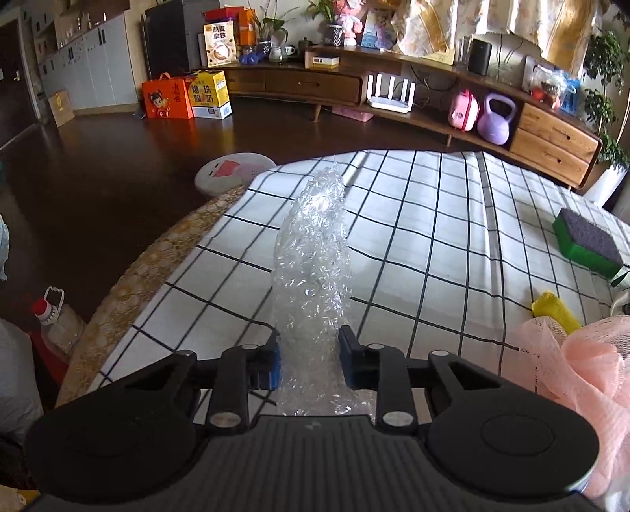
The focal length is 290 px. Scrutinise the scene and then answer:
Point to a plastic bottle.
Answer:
(55,323)

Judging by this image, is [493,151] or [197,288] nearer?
[197,288]

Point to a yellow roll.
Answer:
(553, 309)

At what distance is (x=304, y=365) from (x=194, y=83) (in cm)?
200.6

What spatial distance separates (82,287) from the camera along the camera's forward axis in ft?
2.831

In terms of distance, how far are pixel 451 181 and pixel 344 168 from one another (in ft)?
0.463

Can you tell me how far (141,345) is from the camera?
189mm

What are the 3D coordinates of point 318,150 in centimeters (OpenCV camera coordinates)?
(3.5, -56.1, 141.3)

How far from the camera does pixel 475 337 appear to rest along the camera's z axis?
7.76 inches

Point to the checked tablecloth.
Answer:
(453, 236)

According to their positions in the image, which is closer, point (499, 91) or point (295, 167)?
point (295, 167)

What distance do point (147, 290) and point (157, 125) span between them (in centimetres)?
208.4

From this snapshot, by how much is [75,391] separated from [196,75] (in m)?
1.937

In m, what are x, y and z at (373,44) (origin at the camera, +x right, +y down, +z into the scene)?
(0.361, -1.267, 1.346)

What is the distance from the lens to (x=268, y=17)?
1468mm

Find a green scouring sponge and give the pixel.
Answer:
(589, 242)

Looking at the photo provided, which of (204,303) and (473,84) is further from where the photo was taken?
(473,84)

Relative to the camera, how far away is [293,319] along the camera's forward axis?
0.437 ft

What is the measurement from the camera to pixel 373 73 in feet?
4.499

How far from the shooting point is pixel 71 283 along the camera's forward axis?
869 millimetres

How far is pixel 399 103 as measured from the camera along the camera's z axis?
143.7 centimetres

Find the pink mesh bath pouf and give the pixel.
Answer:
(583,355)
